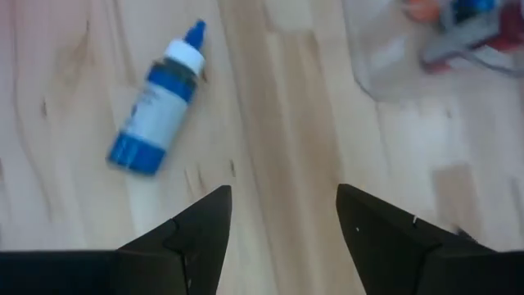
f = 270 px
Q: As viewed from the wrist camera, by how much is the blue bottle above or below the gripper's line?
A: 22 millimeters up
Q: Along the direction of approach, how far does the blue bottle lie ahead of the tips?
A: approx. 76 millimeters
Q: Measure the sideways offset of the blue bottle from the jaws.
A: 80 millimeters to the left
